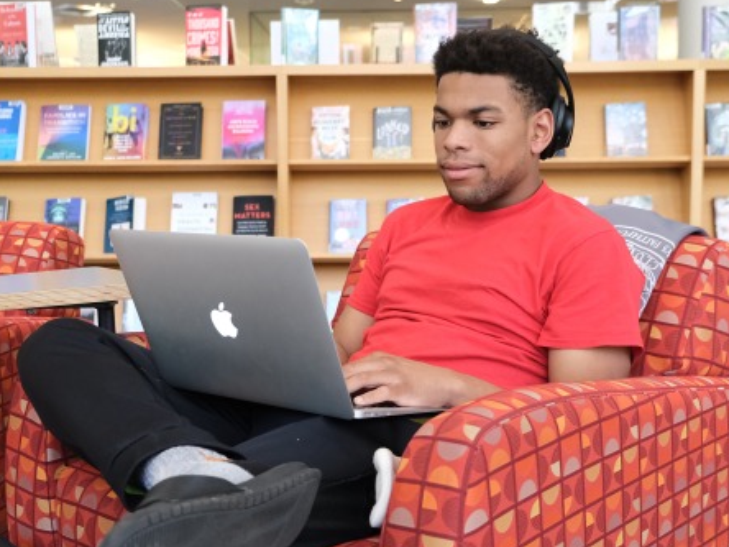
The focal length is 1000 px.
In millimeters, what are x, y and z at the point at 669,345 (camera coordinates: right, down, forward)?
(471, 111, 1558)

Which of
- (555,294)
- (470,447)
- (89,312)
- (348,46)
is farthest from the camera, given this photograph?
(348,46)

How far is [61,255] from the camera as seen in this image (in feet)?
7.09

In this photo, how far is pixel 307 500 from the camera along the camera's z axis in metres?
1.09

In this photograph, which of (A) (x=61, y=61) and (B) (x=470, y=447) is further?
(A) (x=61, y=61)

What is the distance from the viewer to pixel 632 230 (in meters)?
1.67

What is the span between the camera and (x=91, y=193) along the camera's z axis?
13.9 ft

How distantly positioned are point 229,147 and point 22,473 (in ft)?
9.08

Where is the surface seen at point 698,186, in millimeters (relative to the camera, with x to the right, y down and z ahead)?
(1333, -347, 4016)

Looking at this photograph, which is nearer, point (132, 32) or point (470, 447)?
point (470, 447)

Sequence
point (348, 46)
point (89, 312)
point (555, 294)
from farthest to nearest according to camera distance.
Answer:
1. point (348, 46)
2. point (89, 312)
3. point (555, 294)

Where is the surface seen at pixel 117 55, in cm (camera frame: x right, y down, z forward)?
(-99, -88, 401)

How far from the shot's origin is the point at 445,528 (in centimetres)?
100

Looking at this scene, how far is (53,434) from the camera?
1.40m

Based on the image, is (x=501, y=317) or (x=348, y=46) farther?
(x=348, y=46)

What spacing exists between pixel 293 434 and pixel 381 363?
6.0 inches

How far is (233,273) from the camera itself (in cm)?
129

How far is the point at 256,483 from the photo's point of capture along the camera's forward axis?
1032 millimetres

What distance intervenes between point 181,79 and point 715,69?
217cm

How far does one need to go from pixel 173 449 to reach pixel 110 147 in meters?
3.20

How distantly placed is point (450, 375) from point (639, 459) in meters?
0.28

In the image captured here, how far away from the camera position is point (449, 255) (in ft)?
5.44

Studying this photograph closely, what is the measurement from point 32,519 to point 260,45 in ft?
19.9
